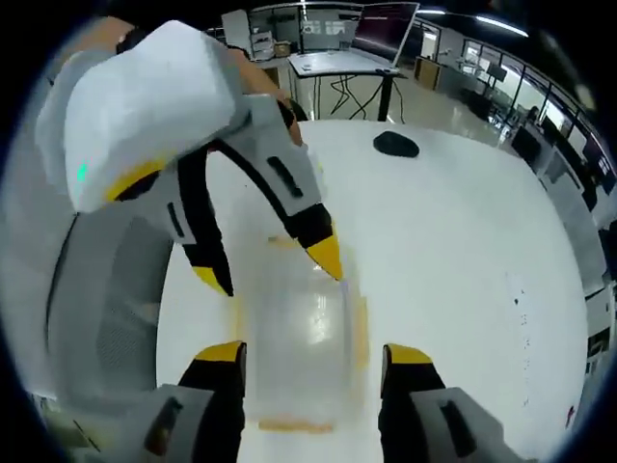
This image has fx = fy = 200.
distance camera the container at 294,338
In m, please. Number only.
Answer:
0.219
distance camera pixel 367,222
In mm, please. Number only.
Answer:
289
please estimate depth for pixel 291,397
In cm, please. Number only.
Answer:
18.3
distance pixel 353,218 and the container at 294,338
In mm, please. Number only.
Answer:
185
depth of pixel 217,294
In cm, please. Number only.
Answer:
24.8
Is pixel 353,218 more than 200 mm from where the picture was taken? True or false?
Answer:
true
